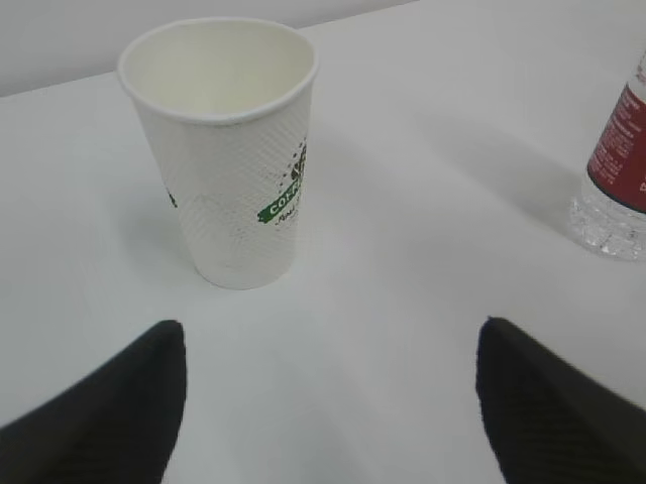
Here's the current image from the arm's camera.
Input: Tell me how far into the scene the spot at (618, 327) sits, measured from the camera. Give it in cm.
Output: It's roughly 25.0 cm from the lens.
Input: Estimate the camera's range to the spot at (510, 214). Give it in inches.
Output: 12.2 in or so.
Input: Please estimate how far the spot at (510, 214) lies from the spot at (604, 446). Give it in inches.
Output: Just about 10.1 in.
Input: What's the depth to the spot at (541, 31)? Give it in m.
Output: Depth: 0.515 m.
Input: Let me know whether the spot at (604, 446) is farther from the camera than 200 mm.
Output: No
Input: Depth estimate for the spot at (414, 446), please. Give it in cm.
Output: 20.6 cm.
